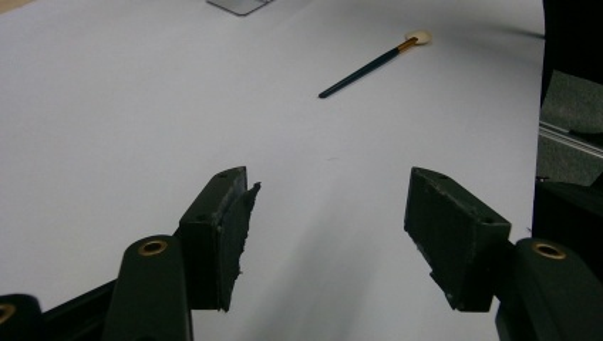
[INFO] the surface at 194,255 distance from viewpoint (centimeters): 7.1
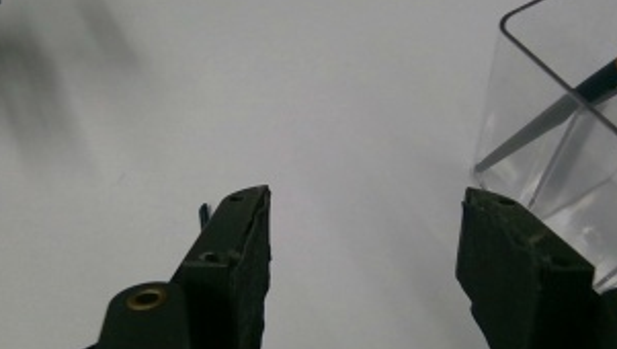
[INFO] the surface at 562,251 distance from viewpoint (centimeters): 7.0
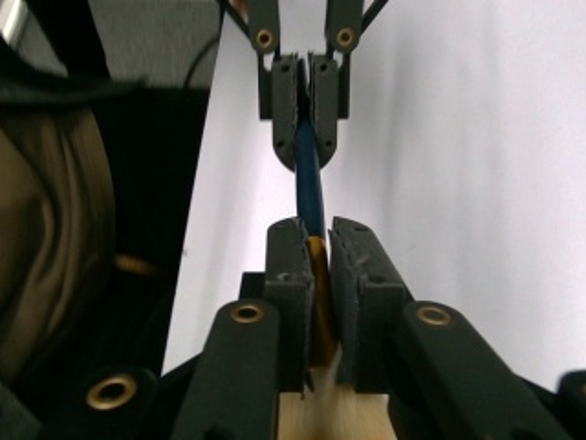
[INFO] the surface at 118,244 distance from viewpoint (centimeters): 36.4
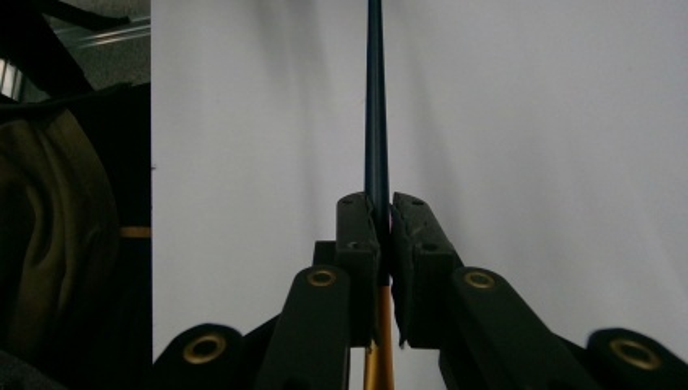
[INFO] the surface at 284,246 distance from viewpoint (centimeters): 19.5
